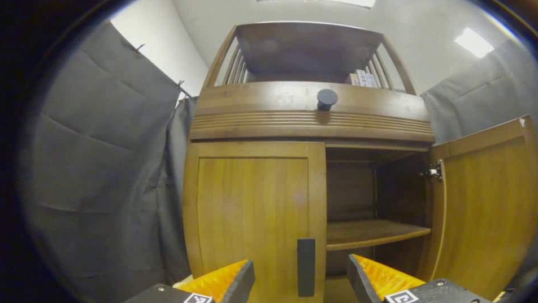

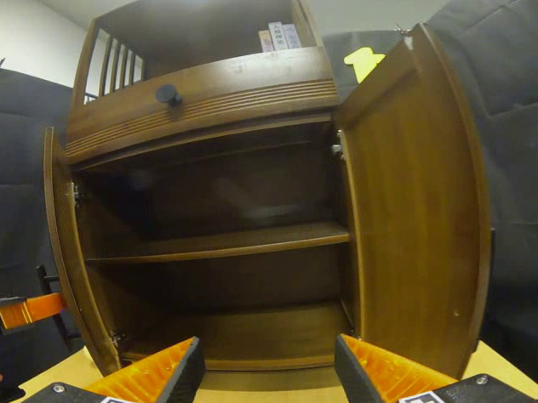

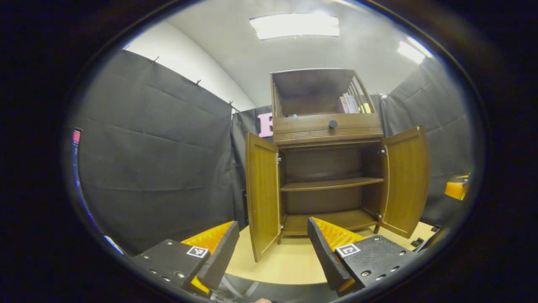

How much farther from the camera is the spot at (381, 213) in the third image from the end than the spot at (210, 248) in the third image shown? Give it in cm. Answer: 52.0 centimetres
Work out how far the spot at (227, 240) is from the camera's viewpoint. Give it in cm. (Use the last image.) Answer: 8.3 centimetres
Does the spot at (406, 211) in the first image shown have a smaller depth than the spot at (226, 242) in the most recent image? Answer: nope
